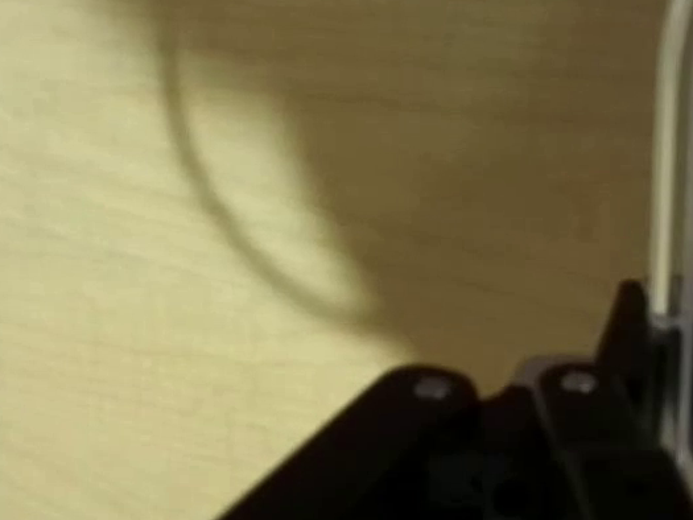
Query: At what distance from the camera does the surface at (145, 236) appear? [centimeters] Just the number.
Result: 32.9
Query: How far is the surface at (89, 83) from where the picture was taken? [centimeters] Just the number.
Result: 32.1
Query: the surface at (376, 320) further than 40 cm from cam
True or false?
Result: False.
Query: Could you figure out which of the surface at (508, 342) and the surface at (141, 391) is farther away?
Result: surface at (141, 391)
Query: Guess how far the surface at (576, 305) is from the lens. [centimeters] Just the number.
Result: 26.2
